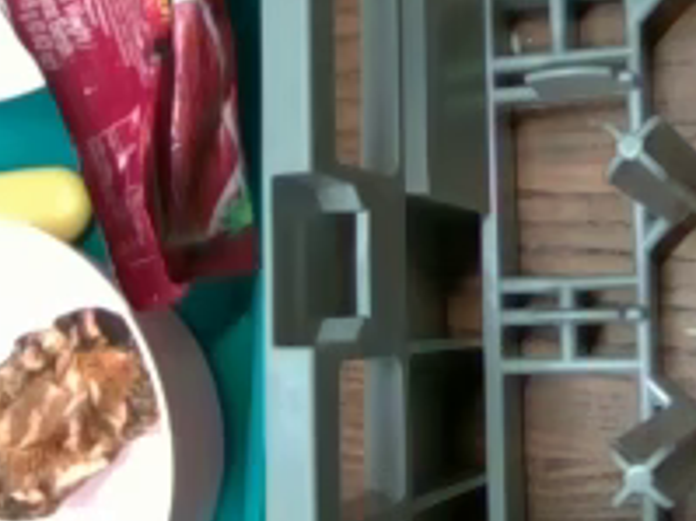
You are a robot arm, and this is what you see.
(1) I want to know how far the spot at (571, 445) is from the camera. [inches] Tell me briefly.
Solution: Estimated at 10.8 in.
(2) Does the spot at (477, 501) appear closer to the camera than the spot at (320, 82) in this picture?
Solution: no
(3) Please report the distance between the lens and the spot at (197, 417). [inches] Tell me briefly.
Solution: 11.2 in, roughly.
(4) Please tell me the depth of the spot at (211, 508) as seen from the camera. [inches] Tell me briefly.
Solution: 11.6 in, roughly.
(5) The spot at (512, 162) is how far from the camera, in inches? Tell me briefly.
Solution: Close to 11.1 in.
